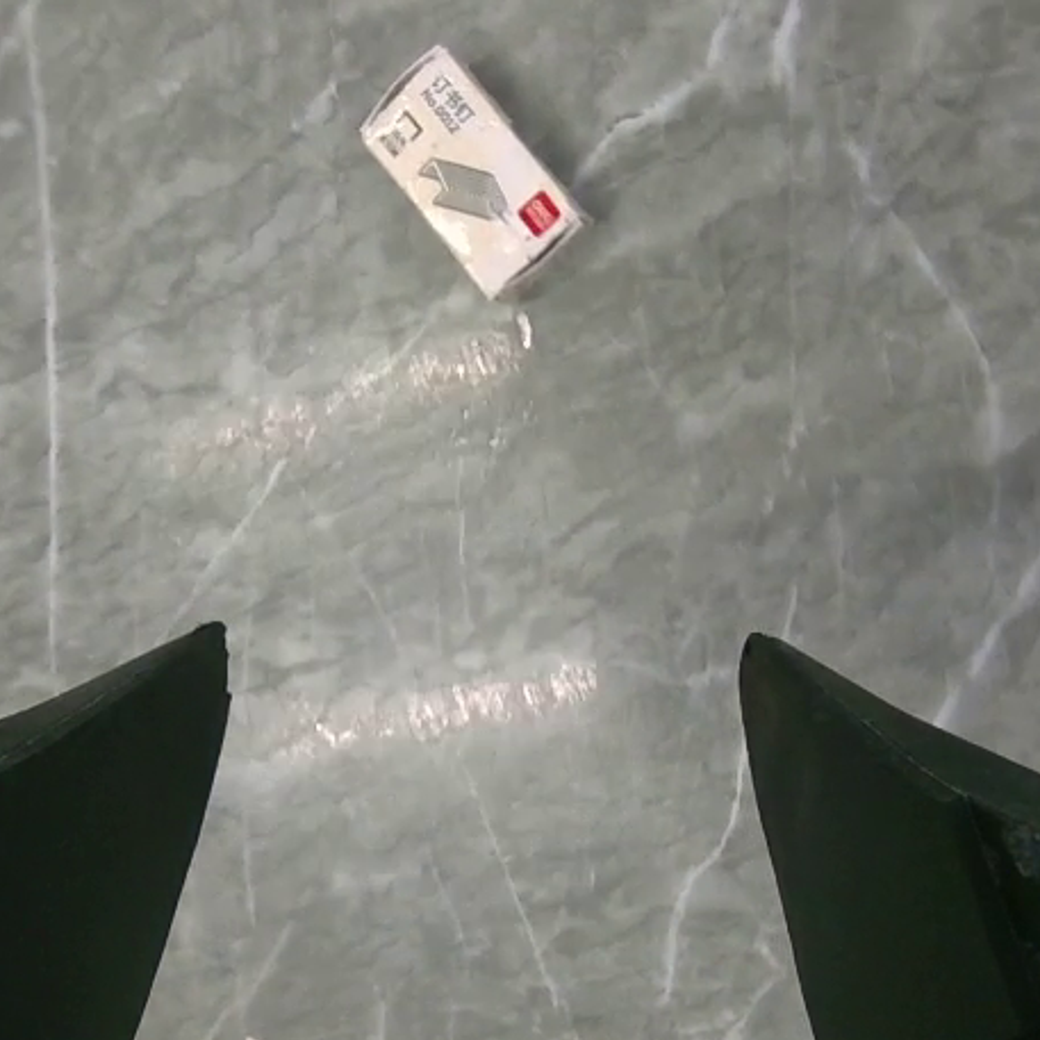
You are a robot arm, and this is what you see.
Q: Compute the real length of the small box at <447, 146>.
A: 2.3 inches
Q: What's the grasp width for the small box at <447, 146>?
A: 1.2 inches
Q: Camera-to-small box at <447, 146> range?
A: 8.7 inches
